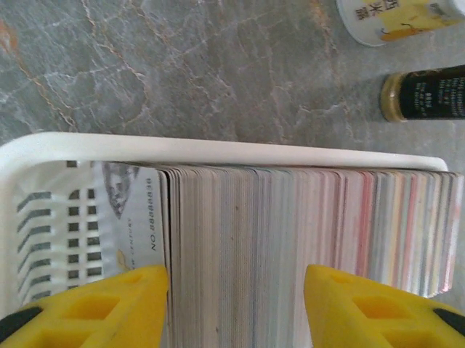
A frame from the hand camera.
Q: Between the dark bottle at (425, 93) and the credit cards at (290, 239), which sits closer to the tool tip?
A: Looks like the credit cards.
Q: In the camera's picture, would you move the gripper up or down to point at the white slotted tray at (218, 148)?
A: Direction: up.
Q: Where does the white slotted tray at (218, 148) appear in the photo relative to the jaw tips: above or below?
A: The white slotted tray at (218, 148) appears above the jaw tips in the photo.
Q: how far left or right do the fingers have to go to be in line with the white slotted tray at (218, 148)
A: That's 7 millimeters left.
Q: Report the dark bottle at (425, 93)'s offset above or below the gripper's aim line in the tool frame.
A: Move the gripper 36 millimeters up.
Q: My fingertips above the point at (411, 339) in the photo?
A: Yes.
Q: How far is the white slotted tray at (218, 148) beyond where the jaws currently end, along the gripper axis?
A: Still 36 millimeters.
